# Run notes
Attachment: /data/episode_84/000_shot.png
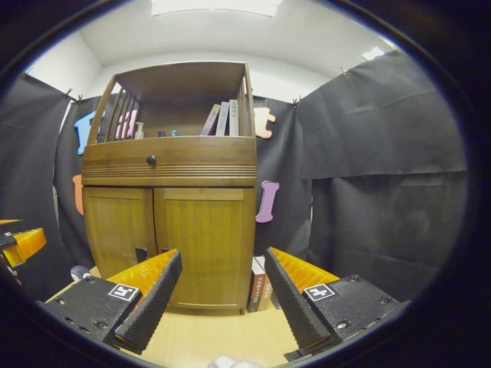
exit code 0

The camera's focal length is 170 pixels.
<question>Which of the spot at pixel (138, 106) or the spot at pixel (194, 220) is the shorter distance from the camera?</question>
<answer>spot at pixel (194, 220)</answer>
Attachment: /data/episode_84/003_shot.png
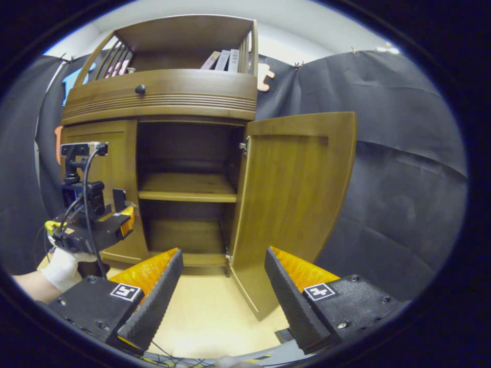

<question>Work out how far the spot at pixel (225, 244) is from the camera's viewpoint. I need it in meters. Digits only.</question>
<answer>0.60</answer>
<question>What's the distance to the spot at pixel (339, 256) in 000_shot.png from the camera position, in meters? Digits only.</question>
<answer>0.71</answer>
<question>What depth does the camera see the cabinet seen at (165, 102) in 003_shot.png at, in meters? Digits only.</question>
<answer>0.29</answer>
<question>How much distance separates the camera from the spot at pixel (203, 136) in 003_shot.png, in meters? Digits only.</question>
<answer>0.68</answer>
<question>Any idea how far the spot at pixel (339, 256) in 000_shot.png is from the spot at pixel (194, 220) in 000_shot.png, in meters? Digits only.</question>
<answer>0.81</answer>
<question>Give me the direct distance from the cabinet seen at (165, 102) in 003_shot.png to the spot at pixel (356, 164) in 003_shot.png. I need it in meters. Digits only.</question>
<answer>0.79</answer>
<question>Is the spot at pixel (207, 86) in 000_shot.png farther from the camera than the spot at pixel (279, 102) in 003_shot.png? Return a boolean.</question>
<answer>false</answer>
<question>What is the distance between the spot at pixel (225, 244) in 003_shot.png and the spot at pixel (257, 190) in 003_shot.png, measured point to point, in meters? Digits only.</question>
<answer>0.38</answer>
